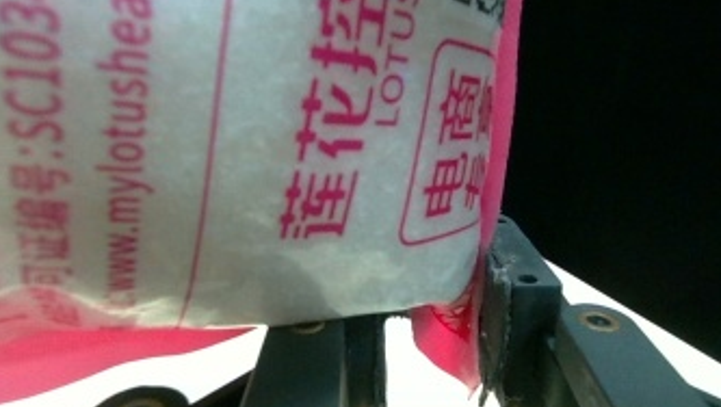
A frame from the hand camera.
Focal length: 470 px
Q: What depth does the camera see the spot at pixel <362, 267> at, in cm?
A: 6.8 centimetres
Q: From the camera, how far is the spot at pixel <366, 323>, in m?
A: 0.076 metres
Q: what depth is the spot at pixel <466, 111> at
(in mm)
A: 65 millimetres
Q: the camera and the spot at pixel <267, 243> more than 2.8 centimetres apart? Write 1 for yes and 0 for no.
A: 1
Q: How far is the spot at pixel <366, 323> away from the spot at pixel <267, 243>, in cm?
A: 2.4 centimetres
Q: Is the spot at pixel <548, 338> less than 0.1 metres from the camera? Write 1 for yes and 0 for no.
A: 1
